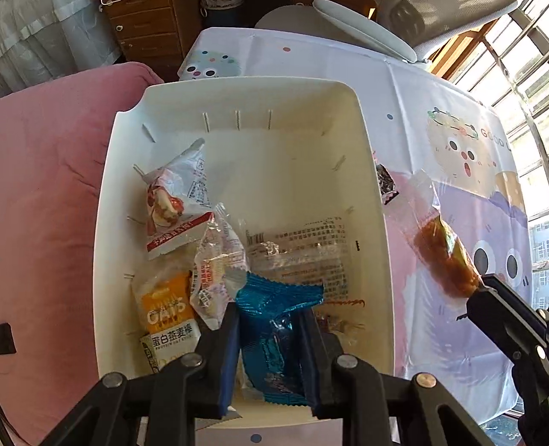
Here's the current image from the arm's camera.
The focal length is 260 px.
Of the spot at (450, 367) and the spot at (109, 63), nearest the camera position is the spot at (450, 367).
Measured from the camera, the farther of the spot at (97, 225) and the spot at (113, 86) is the spot at (113, 86).
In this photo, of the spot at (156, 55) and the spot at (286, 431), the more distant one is the spot at (156, 55).
